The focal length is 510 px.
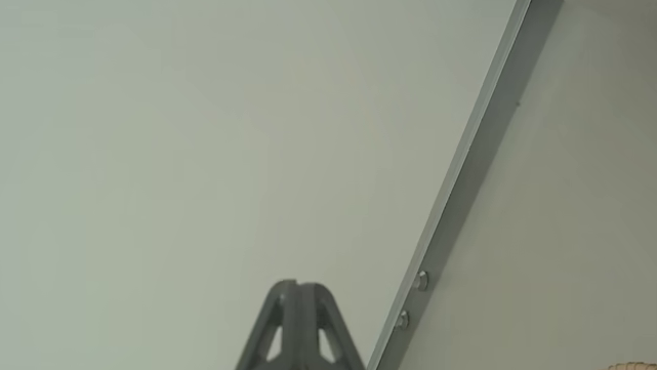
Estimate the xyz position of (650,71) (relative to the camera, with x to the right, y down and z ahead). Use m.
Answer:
(0.347, -0.121, 0.591)

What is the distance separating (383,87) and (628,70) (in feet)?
0.921

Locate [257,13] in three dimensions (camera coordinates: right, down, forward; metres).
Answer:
(-0.086, -0.205, 0.635)

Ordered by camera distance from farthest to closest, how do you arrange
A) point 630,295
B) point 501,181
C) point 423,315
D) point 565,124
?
point 423,315, point 501,181, point 565,124, point 630,295

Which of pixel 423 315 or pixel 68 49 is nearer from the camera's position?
pixel 68 49

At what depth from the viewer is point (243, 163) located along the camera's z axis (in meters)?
0.703

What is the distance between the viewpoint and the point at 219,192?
0.712m

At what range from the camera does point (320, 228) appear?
0.774 metres

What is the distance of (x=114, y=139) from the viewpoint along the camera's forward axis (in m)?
0.646

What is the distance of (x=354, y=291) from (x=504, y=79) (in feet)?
1.316

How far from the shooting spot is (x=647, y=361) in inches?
20.30

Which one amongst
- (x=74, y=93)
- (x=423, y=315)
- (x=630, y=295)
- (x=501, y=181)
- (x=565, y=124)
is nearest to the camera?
(x=630, y=295)

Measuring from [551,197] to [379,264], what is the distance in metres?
0.276

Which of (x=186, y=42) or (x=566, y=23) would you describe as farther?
(x=566, y=23)

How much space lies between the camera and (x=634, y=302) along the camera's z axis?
1.780 feet

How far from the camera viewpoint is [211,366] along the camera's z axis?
83.5cm

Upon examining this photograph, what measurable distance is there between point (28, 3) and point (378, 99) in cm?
44.1

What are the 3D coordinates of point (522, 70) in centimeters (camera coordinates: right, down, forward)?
(28.3, -16.5, 79.3)

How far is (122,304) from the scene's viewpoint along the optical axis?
74.2 centimetres

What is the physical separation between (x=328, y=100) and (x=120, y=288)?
416mm

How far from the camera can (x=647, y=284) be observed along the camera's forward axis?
1.755 feet

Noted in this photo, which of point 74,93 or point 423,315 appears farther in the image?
point 423,315

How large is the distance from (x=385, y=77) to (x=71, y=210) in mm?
464
